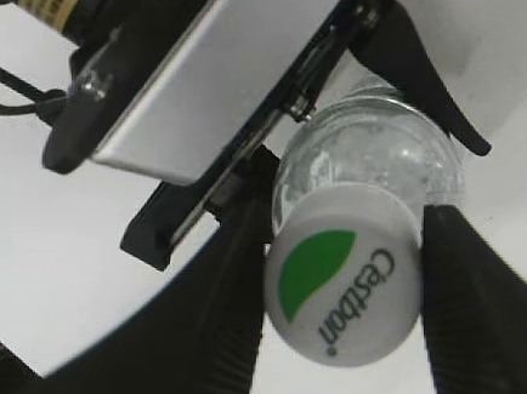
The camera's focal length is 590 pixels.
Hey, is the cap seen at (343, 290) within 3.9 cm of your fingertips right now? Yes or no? yes
